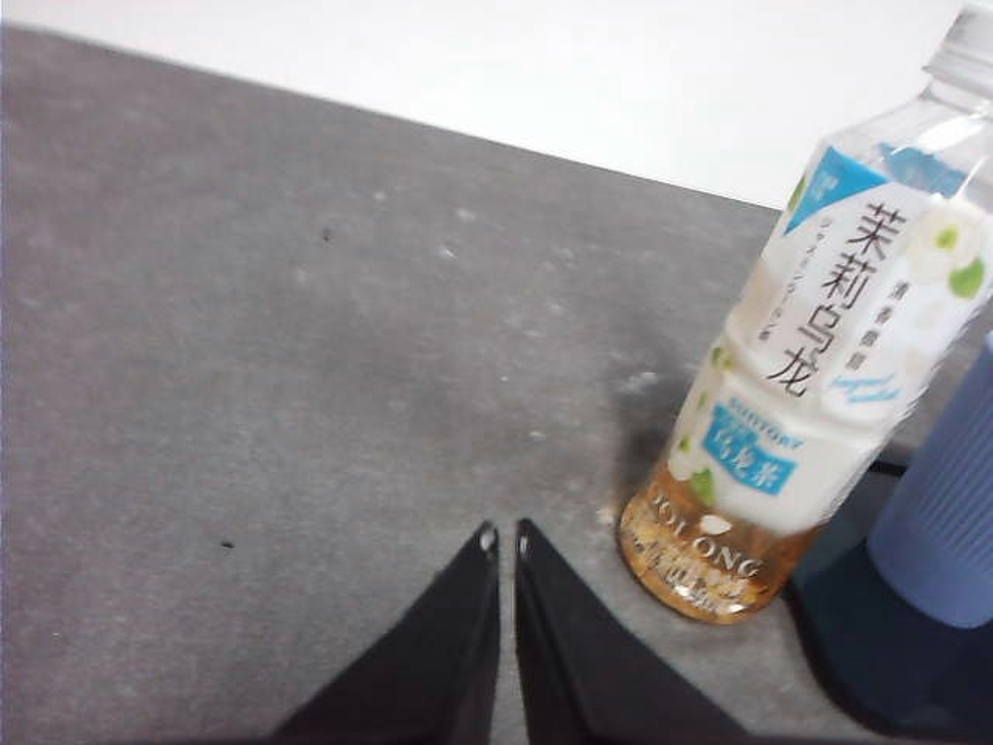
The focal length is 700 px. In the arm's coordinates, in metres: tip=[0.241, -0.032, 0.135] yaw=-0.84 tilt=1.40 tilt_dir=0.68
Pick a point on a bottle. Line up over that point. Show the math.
Bottle: at (874, 270)
Where the gripper would land: below the image
Gap right in the image: about 0.092 m
Gap up in the image: about 0.089 m
Image right, in the arm's axes = (cos(yaw), sin(yaw)) = (cos(-0.84), sin(-0.84)) = (0.667, -0.745)
Image up, in the arm's axes = (-sin(yaw), cos(yaw)) = (0.745, 0.667)
Move = gap right * image right + gap up * image up = 0.092 * (0.667, -0.745) + 0.089 * (0.745, 0.667) = (0.128, -0.009) m
Target = tip + move = (0.241, -0.032) + (0.128, -0.009) = (0.369, -0.041) m
Length of the move = sqrt(0.128^2 + (-0.009)^2) = 0.128 m
Lined up already (within 0.02 m)? 0.128 >= 0.02, so no
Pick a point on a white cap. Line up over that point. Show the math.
White cap: at (964, 61)
Where the gripper would land: below the image
Gap right in the image: about 0.096 m
Gap up in the image: about 0.107 m
Image right, in the arm's axes = (cos(yaw), sin(yaw)) = (cos(-0.84), sin(-0.84)) = (0.667, -0.745)
Image up, in the arm's axes = (-sin(yaw), cos(yaw)) = (0.745, 0.667)
Move = gap right * image right + gap up * image up = 0.096 * (0.667, -0.745) + 0.107 * (0.745, 0.667) = (0.144, 0.000) m
Target = tip + move = (0.241, -0.032) + (0.144, 0.000) = (0.385, -0.032) m
Length of the move = sqrt(0.144^2 + 0.000^2) = 0.144 m
Lined up already (within 0.02 m)? 0.144 >= 0.02, so no
